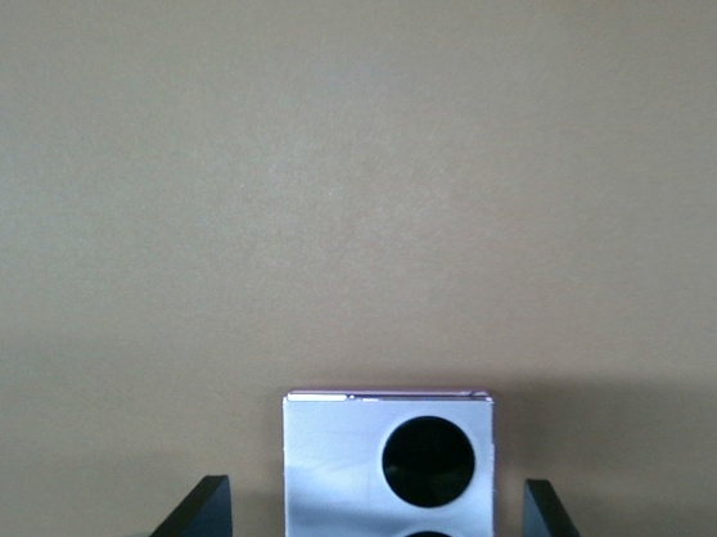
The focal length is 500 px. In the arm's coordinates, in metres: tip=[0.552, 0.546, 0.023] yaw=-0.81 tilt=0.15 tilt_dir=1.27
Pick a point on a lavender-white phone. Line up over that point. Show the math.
Lavender-white phone: at (337, 501)
Where the gripper would land: (385, 482)
Error right in the image ≈ -0.017 m
Error up in the image ≈ -0.007 m
Image right, in the arm's axes = (cos(yaw), sin(yaw)) = (cos(-0.81), sin(-0.81)) = (0.689, -0.724)
Image up, in the arm's axes = (-sin(yaw), cos(yaw)) = (0.724, 0.689)
Move = error right × image right + error up × image up = -0.017 × (0.689, -0.724) + (-0.007) × (0.724, 0.689) = (-0.017, 0.007) m
Goal = tip + move = (0.552, 0.546) + (-0.017, 0.007) = (0.535, 0.553) m
Distance to move = √((-0.017)² + 0.007²) = 0.018 m
Lined up already (within 0.02 m)? 0.018 < 0.02, so yes
